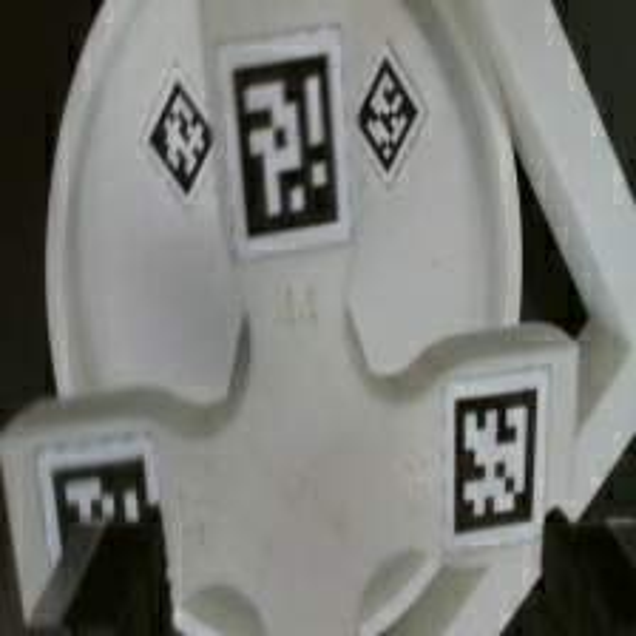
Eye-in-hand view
Prompt: Along the viewing direction, how far away is the spot at pixel (481, 75)? Tell me briefly.
Response: 7.4 inches, roughly.

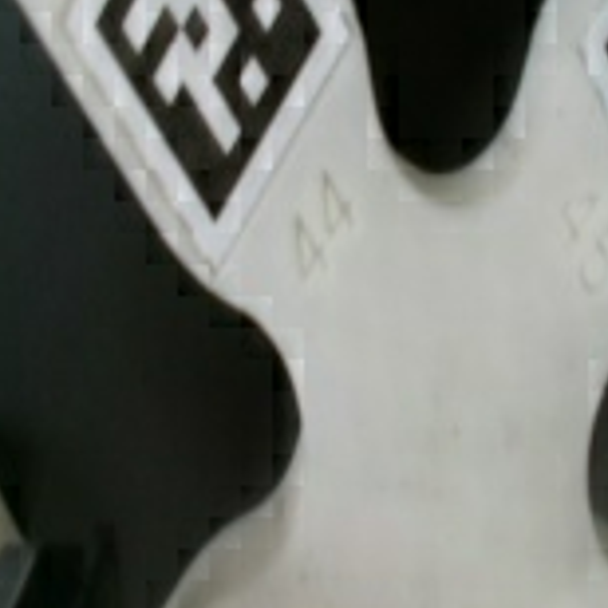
Prompt: Along the viewing direction, how far away is the spot at pixel (388, 88)? Tell me briefly.
Response: 4.6 inches, roughly.

